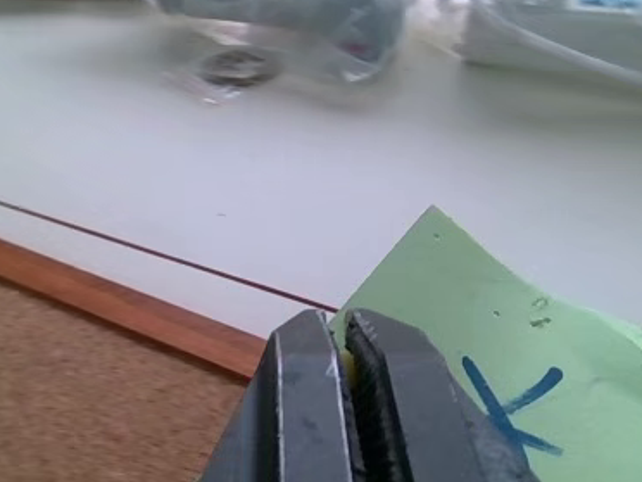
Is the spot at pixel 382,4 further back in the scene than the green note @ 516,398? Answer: Yes.
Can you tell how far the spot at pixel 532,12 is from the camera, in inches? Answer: 13.7 in.
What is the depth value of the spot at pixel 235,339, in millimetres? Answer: 241 mm.
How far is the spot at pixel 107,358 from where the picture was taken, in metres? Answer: 0.234 m.
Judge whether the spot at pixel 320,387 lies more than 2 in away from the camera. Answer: Yes.
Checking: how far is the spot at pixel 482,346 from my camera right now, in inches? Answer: 4.7 in.
